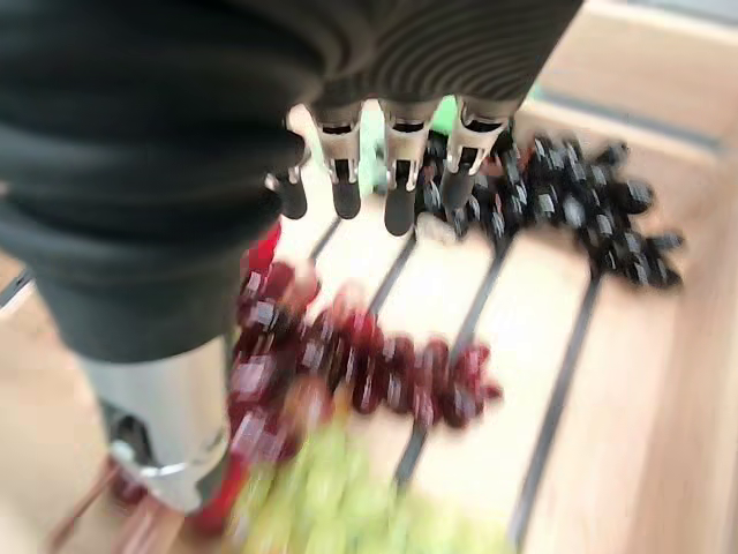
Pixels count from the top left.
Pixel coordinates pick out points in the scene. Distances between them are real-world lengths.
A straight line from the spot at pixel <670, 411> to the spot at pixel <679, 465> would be 0.037 m long.
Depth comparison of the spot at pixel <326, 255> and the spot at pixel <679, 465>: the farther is the spot at pixel <326, 255>.
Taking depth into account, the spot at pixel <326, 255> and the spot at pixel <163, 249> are 0.260 m apart.
